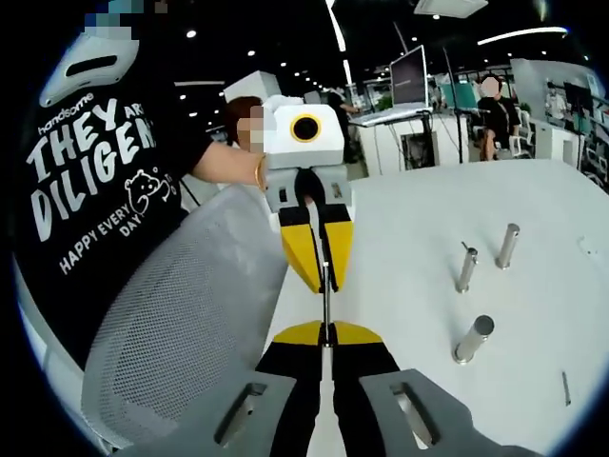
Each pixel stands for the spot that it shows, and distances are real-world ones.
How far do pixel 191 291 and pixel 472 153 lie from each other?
8.658 ft

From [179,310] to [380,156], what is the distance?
2.07m

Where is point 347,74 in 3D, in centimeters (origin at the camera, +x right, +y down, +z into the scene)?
(71.1, -363.0, 356.6)

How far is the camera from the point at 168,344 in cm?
15.9

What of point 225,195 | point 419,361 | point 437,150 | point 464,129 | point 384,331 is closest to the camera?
point 419,361

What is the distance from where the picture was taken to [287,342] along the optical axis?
0.08m

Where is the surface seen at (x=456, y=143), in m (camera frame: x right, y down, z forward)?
(1.410, -0.903, 1.539)

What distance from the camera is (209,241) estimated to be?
275mm

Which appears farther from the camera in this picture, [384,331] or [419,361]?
[384,331]

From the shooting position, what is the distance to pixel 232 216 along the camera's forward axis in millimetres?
330

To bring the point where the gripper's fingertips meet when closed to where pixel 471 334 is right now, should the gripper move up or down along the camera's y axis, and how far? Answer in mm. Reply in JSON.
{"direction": "down", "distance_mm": 19}

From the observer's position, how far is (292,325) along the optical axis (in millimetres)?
235

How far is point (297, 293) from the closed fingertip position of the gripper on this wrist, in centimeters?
16.0

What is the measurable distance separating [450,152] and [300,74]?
3.93 m

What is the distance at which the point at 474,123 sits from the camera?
1.57 metres

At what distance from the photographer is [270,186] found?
0.566 ft

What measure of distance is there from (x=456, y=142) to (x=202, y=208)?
2.20 m

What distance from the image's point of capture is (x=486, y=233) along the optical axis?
24.8cm

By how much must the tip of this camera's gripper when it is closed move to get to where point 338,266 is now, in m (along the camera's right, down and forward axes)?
(0.010, -0.040, 0.001)

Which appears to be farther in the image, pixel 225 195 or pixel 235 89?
pixel 235 89

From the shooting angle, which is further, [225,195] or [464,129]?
[464,129]

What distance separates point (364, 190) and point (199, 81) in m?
4.49

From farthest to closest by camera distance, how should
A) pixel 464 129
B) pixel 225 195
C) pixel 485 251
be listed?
pixel 464 129 > pixel 225 195 > pixel 485 251

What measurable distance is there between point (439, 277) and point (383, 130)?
188.3cm

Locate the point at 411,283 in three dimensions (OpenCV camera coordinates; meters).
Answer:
(0.122, 0.065, 0.235)

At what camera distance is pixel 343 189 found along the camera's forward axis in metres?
0.17

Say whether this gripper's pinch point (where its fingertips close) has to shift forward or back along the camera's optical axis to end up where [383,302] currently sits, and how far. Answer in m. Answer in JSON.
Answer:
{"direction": "forward", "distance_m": 0.101}
